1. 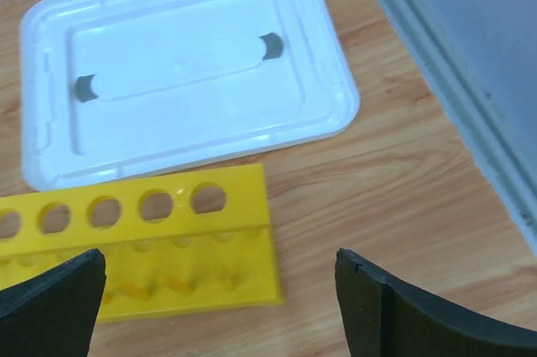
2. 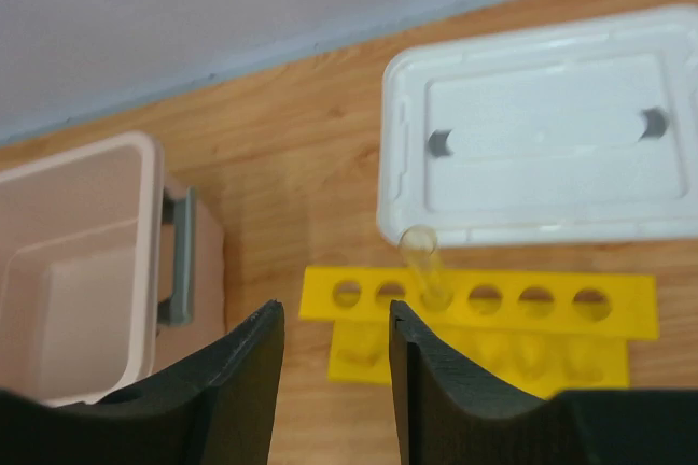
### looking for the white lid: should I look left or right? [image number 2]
Right.

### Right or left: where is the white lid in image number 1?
Left.

